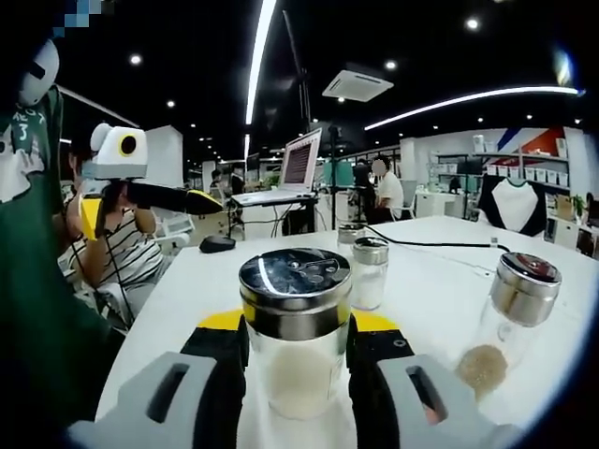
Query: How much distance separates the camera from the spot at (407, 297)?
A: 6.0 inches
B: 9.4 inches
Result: B
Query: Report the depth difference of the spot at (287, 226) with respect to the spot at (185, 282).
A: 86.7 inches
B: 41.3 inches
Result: A
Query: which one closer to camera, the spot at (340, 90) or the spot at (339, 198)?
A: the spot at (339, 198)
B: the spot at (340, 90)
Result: A
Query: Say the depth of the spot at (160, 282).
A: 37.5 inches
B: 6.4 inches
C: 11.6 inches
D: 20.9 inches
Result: C
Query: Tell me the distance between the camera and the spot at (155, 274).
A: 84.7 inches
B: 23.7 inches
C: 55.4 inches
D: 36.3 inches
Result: B
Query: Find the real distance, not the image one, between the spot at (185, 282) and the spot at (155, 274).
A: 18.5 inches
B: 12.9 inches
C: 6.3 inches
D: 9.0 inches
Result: A
